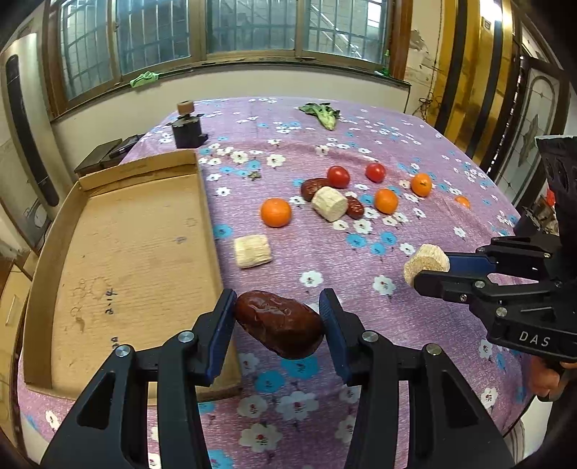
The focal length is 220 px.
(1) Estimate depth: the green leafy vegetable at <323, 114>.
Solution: 48 cm.
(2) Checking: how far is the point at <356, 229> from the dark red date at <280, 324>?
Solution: 18 cm.
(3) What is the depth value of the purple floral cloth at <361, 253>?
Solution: 22 cm.
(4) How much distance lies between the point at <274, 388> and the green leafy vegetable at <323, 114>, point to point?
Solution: 55 cm.
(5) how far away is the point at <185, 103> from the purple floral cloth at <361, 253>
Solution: 38 cm.
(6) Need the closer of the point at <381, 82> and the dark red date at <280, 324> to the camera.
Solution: The dark red date at <280, 324>.
